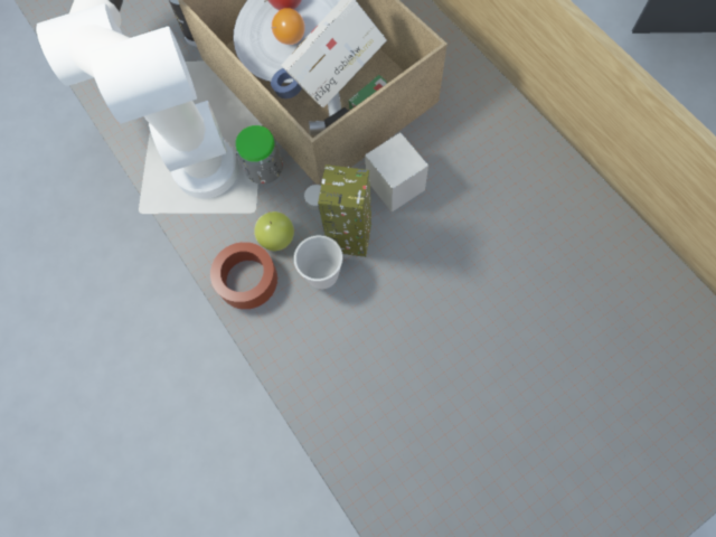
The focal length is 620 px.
The vector from pixel (x=407, y=12) to the cup @ (x=319, y=261) has a length of 18.5in.
The vector from pixel (x=223, y=280) to the box @ (x=346, y=208) has a length of 11.4in.
The vector from pixel (x=290, y=49) to pixel (x=410, y=195) has a length of 14.1in.
The vector from pixel (x=192, y=304) to pixel (x=582, y=34) has a length of 57.7in.
